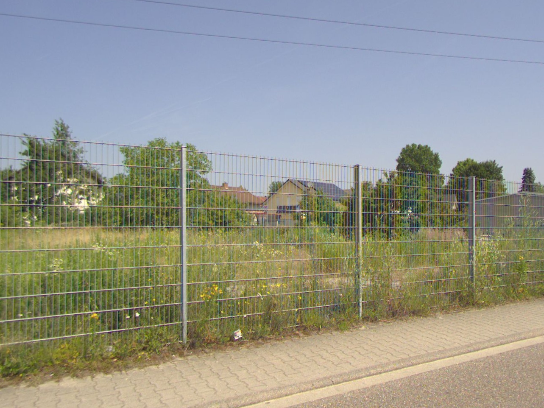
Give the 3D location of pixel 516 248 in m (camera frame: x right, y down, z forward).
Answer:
(4.74, 0.83, 7.91)

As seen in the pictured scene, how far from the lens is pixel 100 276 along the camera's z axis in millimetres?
5102

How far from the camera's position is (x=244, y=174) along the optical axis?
4.92m

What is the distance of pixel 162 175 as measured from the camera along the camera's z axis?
2746 cm

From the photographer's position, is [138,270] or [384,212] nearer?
[138,270]

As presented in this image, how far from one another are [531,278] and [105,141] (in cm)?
797

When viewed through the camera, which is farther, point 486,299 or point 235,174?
point 486,299

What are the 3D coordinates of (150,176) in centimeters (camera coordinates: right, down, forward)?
(-791, -171, 2769)

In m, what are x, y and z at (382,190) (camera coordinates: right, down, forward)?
(4.60, -0.55, 17.17)

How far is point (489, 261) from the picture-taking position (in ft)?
23.9

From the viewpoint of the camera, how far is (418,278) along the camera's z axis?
7734 millimetres

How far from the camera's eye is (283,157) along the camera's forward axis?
17.1ft

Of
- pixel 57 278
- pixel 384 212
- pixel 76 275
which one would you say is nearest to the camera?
pixel 76 275

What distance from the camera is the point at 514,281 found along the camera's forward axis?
7.44 metres

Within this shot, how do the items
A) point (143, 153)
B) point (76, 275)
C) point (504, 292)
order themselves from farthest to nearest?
point (143, 153) → point (504, 292) → point (76, 275)

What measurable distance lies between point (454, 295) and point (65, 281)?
5810 mm

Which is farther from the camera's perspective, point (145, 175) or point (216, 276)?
point (145, 175)

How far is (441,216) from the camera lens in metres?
16.4

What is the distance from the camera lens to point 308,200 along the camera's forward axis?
19799 millimetres

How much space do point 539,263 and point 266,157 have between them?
6662 millimetres

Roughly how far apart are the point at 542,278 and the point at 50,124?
44315 mm

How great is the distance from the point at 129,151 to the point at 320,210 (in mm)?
16262

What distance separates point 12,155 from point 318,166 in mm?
3296
